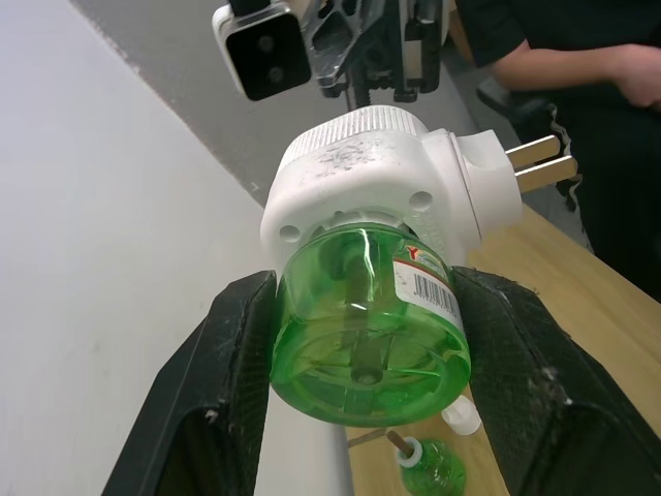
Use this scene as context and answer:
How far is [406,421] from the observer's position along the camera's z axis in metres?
0.09

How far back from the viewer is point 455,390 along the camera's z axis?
0.09 m

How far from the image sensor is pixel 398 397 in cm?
8.8

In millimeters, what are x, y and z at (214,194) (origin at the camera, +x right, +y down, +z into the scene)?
(-156, -73, 562)

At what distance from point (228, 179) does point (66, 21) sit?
0.29 metres

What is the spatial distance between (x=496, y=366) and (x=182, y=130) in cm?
62.4

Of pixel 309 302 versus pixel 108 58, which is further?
pixel 108 58

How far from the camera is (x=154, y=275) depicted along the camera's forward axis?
0.34m

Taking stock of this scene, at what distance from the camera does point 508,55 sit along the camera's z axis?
2.831 feet

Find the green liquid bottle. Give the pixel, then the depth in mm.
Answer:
[367, 332], 77 mm

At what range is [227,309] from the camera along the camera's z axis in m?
0.08

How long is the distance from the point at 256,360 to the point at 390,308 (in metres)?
0.03

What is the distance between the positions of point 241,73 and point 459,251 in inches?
6.08

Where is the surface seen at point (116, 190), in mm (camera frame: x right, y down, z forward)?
(-197, -53, 378)

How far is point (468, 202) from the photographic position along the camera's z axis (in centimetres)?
10.9

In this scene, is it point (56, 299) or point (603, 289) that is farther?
point (603, 289)

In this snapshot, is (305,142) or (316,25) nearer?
(305,142)

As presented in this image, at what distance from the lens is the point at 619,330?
0.990ft
